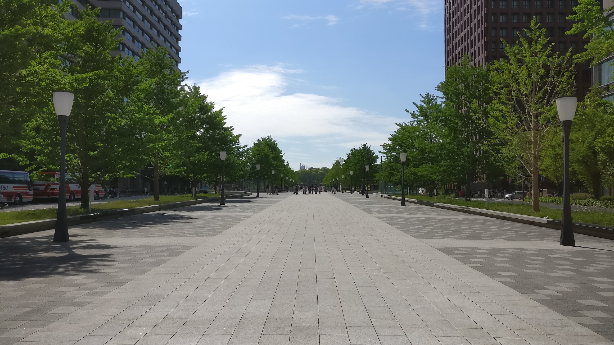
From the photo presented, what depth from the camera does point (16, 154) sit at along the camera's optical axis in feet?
62.5

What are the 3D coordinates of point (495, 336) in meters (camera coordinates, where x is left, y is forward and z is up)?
(-1.99, 4.56, -1.73)

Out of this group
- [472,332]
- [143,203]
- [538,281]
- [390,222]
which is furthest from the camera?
[143,203]

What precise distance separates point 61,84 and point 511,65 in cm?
2256

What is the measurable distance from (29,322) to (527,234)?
13901mm

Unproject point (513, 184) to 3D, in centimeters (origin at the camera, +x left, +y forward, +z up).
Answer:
(-3322, 6938, -191)

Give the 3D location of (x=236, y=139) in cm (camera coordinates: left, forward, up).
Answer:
(732, 4497, 339)

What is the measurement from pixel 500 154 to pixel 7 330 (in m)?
30.5

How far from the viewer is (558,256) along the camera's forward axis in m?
9.73

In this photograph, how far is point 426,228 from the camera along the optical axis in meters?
16.0

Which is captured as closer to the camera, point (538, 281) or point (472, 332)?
point (472, 332)

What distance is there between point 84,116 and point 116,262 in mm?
13867

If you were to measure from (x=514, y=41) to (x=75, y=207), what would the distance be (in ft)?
246

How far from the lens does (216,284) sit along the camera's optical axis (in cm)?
685

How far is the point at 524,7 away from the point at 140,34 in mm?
68277

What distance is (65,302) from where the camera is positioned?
576 cm

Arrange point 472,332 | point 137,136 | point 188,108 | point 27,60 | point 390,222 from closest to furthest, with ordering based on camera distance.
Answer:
point 472,332
point 27,60
point 390,222
point 137,136
point 188,108

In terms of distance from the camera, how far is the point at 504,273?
7.84m

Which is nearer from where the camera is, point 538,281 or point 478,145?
point 538,281

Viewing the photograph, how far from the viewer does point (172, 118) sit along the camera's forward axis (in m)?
33.2

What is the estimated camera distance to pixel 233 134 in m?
46.5

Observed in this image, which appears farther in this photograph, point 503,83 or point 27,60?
point 503,83

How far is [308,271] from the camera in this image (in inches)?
309
